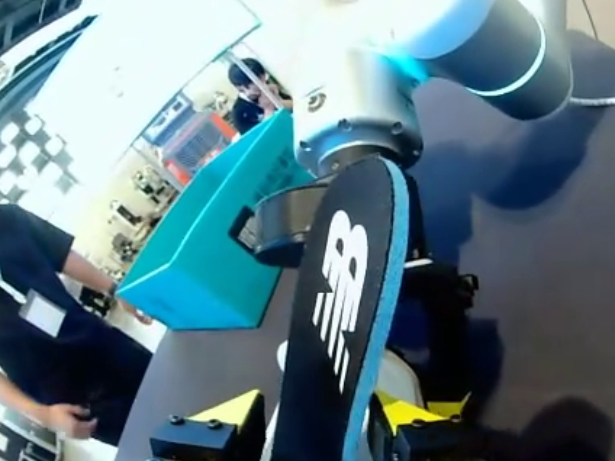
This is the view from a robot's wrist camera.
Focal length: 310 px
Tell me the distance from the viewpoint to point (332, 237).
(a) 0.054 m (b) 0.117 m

(b)

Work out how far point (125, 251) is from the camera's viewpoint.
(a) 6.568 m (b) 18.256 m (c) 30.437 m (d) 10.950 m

(a)

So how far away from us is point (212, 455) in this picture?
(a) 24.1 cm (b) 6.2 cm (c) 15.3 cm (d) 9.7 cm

(b)

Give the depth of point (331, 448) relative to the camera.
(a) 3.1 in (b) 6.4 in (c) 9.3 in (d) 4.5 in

(a)

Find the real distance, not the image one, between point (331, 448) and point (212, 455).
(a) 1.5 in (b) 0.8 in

(a)

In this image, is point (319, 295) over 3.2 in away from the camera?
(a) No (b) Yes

(b)

